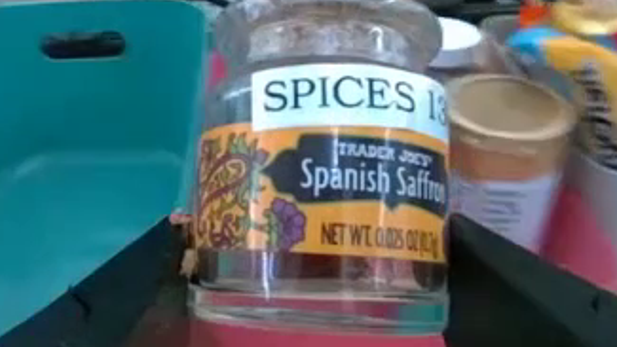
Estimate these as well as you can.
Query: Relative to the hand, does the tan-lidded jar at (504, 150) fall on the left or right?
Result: Right, I think.
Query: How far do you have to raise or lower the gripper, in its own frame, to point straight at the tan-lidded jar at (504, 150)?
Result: The gripper should go 0.05 m down.
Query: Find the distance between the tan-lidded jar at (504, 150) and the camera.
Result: Close to 0.27 m.
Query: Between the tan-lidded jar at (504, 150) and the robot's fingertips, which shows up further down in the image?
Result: In the image, the robot's fingertips appear further down.
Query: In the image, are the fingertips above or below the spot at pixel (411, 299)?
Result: The fingertips appear above the spot at pixel (411, 299) in the image.
